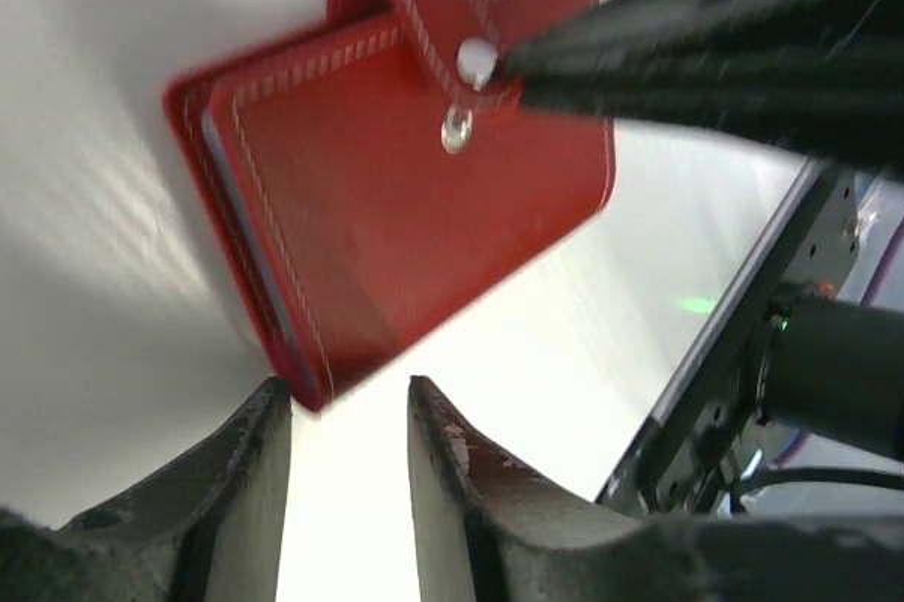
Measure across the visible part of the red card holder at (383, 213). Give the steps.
True size ≈ 7.3 cm
Edge pixels: (327, 11), (511, 273)
Apparent size = √((511 − 327)² + (273 − 11)²) = 320 px
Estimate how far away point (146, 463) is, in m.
0.137
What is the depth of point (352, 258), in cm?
13.2
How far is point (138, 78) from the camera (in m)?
0.119
